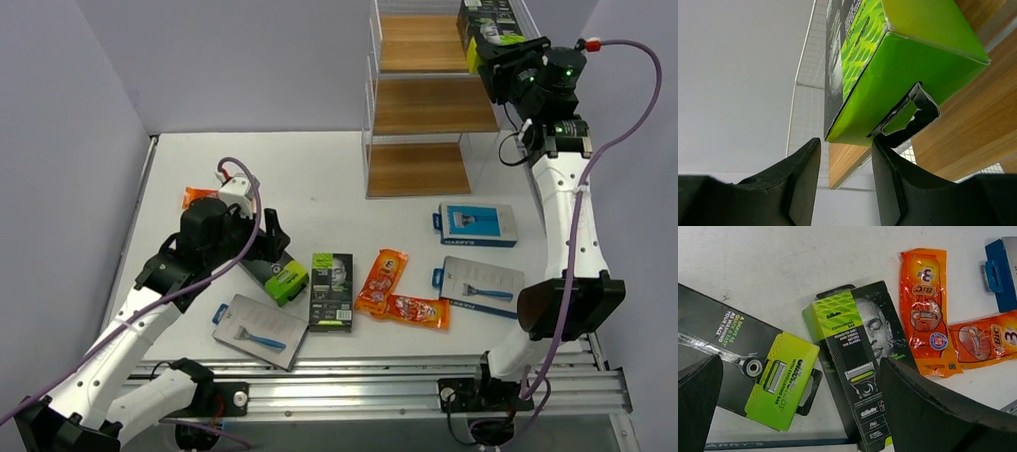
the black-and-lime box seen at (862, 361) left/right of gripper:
right
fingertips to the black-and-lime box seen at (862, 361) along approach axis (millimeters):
101
